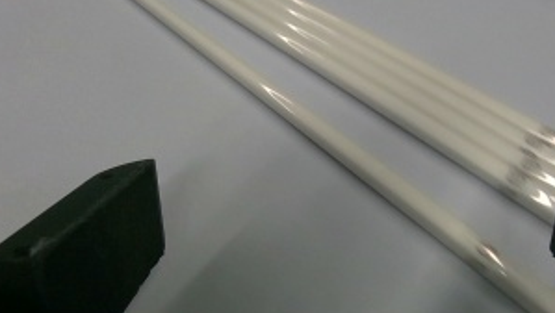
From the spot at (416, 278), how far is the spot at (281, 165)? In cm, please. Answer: around 5.2cm
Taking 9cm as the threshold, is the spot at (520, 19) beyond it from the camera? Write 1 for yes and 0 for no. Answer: 1
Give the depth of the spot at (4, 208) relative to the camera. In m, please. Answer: around 0.122m
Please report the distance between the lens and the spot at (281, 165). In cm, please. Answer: around 12.8cm
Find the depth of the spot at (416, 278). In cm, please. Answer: around 11.0cm
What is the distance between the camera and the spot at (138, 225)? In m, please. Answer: around 0.079m
